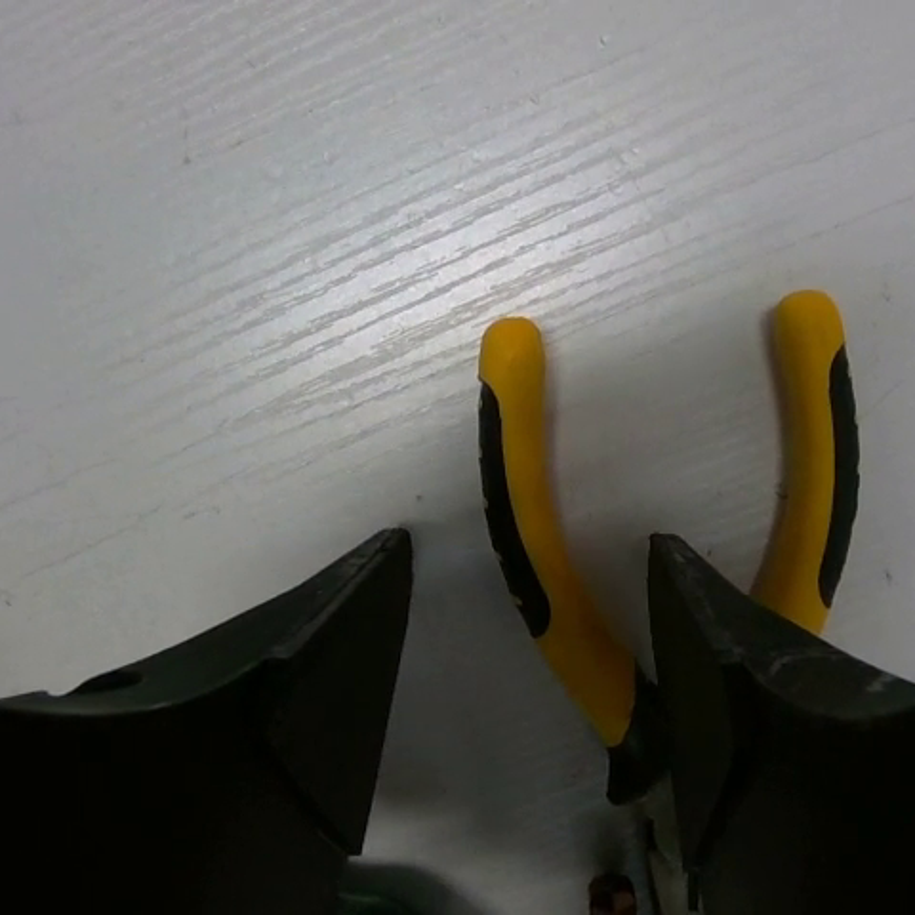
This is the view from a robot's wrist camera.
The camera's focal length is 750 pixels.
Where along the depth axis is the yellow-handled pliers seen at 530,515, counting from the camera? 138 mm.
